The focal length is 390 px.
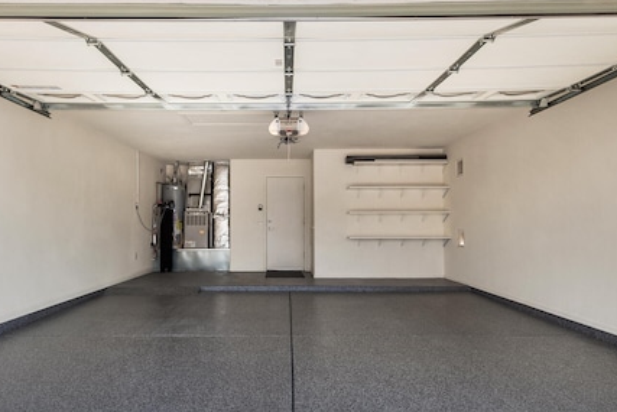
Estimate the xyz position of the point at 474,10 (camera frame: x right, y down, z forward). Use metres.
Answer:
(0.78, -0.92, 1.94)

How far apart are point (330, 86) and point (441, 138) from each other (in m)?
3.28

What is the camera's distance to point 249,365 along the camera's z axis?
2744mm

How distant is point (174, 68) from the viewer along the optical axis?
2.85 m

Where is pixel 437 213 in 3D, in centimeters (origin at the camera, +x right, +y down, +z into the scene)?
(214, 13, 681)

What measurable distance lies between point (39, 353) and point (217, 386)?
1615 mm

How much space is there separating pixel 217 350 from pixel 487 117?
162 inches

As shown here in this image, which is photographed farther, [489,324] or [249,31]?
[489,324]

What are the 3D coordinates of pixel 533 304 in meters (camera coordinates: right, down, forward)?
(2.42, 1.07, 4.44)

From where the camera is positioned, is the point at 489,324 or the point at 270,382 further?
the point at 489,324

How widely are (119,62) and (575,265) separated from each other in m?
4.28

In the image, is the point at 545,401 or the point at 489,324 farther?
the point at 489,324

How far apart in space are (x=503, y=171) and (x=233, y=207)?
4746 millimetres

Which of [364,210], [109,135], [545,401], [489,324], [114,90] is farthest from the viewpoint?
[364,210]

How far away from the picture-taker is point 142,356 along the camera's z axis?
2.89 metres

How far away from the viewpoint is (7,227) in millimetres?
3477

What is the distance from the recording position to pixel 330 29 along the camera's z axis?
7.63 ft

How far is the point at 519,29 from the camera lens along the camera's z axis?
242 cm

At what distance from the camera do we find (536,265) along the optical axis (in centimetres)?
440

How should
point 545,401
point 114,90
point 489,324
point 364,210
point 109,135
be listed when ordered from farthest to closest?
point 364,210, point 109,135, point 489,324, point 114,90, point 545,401

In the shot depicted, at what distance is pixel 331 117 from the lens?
15.5 feet

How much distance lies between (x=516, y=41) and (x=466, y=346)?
230 centimetres

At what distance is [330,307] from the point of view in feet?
15.6
